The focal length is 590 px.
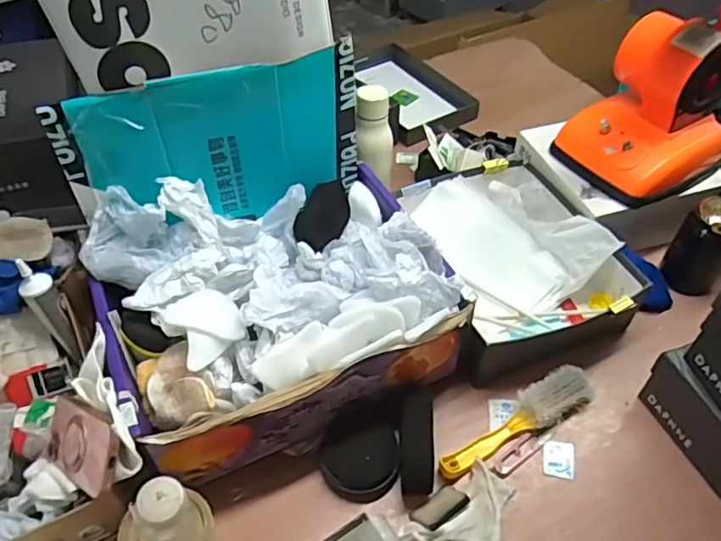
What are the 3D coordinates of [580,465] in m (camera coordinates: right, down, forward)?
(0.264, 0.233, 0.712)

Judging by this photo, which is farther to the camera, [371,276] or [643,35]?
[643,35]

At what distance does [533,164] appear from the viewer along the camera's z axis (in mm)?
944

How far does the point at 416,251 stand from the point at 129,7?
398 mm

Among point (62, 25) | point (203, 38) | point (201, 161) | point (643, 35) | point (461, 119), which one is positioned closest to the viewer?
point (62, 25)

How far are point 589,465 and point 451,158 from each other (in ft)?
1.71

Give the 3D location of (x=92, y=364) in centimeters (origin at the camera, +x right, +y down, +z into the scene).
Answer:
(-27.9, 9.7, 61.8)

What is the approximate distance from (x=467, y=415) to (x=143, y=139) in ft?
1.70

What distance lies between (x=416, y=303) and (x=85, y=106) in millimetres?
416

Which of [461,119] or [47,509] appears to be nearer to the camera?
[47,509]

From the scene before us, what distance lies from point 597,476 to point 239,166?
1.885 ft

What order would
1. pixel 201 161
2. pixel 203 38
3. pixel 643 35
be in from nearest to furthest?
pixel 203 38
pixel 201 161
pixel 643 35

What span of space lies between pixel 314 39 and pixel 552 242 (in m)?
0.44

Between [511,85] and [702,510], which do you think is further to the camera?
[511,85]

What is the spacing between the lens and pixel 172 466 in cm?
60.8

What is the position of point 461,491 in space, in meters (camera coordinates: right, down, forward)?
(0.115, 0.250, 0.673)

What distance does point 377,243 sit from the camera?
27.54 inches

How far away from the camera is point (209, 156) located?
0.72 m

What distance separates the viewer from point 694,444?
70.3cm

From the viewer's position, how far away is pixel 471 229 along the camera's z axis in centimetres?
88.6

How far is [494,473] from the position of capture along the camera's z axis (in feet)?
2.28

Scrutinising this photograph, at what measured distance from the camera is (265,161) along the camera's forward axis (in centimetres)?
75.8

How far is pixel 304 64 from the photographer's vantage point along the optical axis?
700 mm
